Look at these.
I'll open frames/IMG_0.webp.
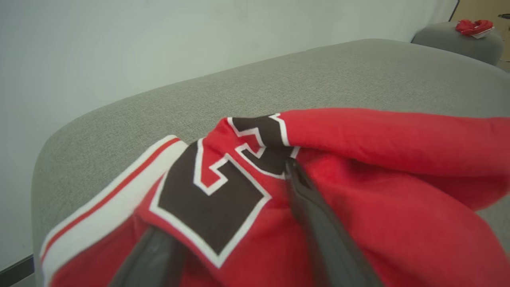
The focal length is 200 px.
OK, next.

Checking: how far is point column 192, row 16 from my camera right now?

328 mm.

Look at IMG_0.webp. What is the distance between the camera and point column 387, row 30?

718 mm.

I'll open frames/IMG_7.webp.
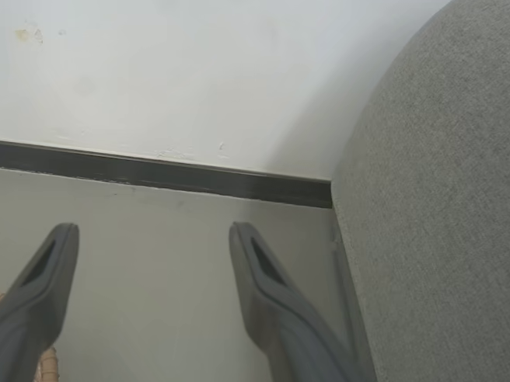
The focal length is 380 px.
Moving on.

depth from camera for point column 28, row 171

504 mm.

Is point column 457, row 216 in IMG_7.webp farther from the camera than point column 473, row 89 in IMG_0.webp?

No.

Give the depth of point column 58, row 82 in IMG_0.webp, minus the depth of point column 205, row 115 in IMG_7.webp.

-190 mm.

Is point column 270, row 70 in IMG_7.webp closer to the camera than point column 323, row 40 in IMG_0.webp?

Yes.

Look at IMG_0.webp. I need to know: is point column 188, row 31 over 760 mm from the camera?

No.

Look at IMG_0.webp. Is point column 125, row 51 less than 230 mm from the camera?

No.

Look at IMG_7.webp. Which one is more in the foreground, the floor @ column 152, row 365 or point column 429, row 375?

Point column 429, row 375.

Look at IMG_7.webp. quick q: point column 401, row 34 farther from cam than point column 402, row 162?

Yes.

